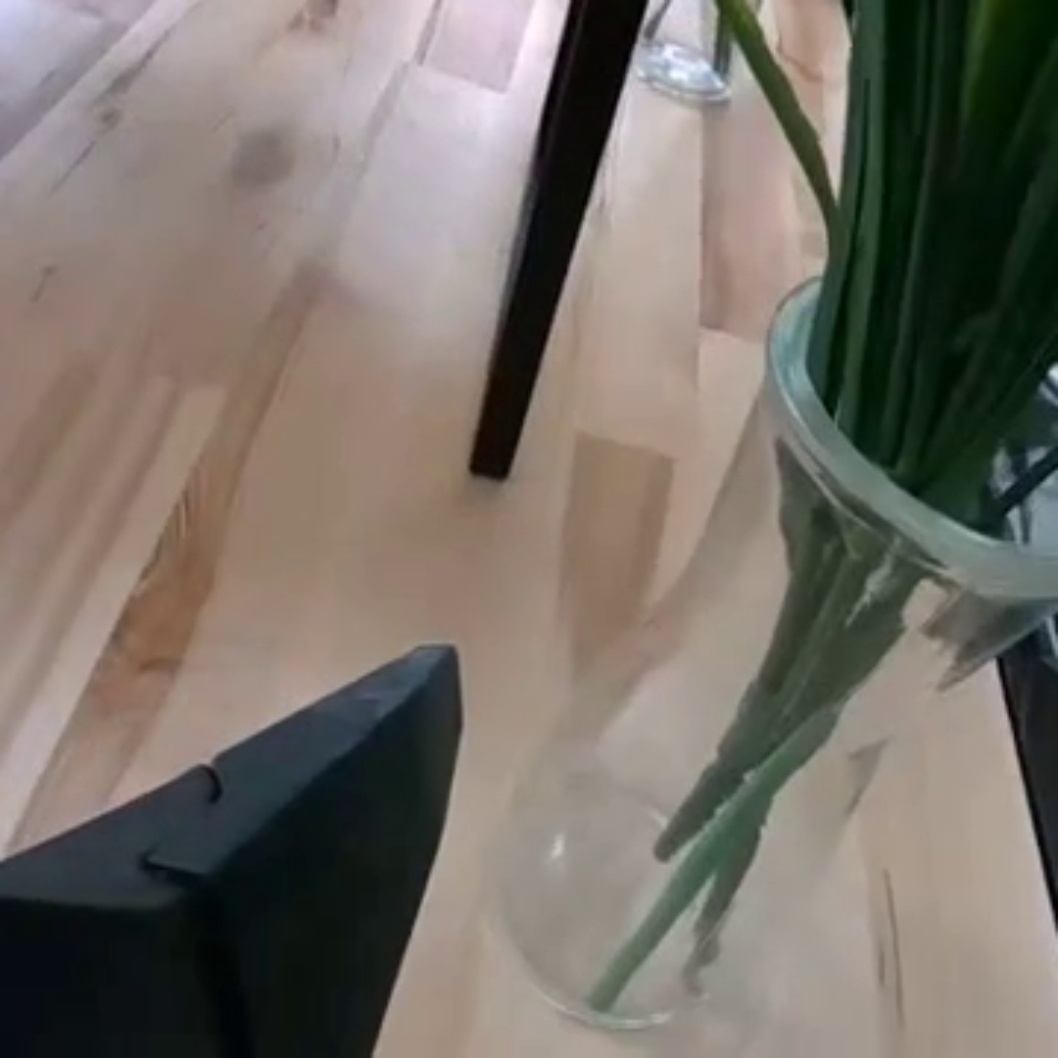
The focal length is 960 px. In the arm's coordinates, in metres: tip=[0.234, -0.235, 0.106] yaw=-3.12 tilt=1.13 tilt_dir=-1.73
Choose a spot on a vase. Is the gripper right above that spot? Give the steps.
Vase: pixel (844, 603)
Going straight down, the gripper lands at: (523, 992)
Gap right in the picture ≈ 0.007 m
Gap up in the picture ≈ 0.009 m
Picture right, in the arm's axes = (cos(yaw), sin(yaw)) = (cos(-3.12), sin(-3.12)) = (-1.000, -0.022)
Picture up, in the arm's axes = (-sin(yaw), cos(yaw)) = (0.022, -1.000)
Move = gap right × picture right + gap up × picture up = 0.007 × (-1.000, -0.022) + 0.009 × (0.022, -1.000) = (-0.007, -0.009) m
Target = tip + move = (0.234, -0.235) + (-0.007, -0.009) = (0.227, -0.244) m
Distance to move = √((-0.007)² + (-0.009)²) = 0.011 m
Lined up (within 0.02 m)? 0.011 < 0.02, so yes
